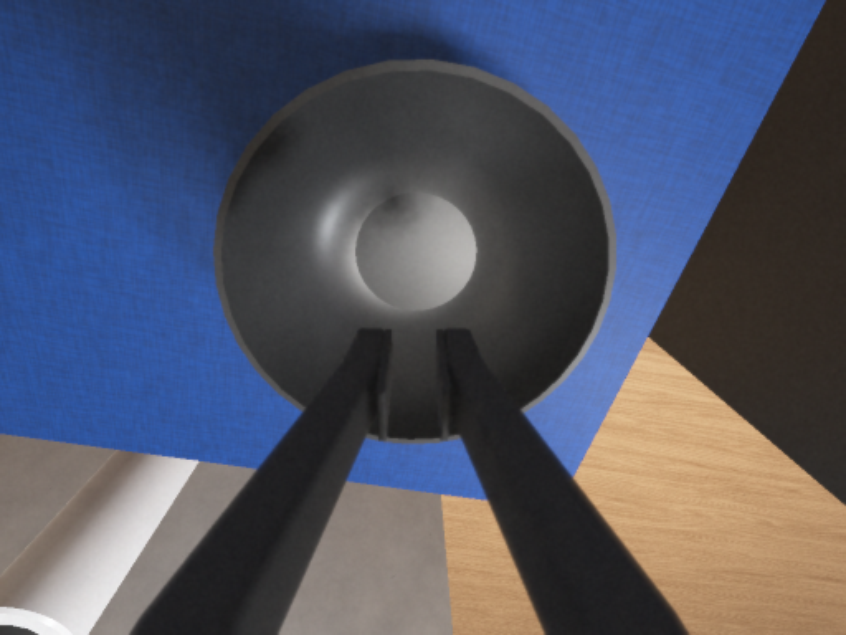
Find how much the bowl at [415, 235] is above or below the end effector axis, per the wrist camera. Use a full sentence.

To bring the jaws onto the bowl vertically in the wrist view, the gripper should travel 10 millimetres up.

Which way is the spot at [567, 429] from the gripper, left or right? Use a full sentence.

The spot at [567, 429] is positioned to the gripper's right.

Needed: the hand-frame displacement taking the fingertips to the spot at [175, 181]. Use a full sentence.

To bring the fingertips to the spot at [175, 181], the gripper must move 119 millimetres to the left, 38 millimetres up and 99 millimetres forward.

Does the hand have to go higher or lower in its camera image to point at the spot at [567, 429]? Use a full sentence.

To point right at the spot at [567, 429], the image-frame shift for the gripper is down.

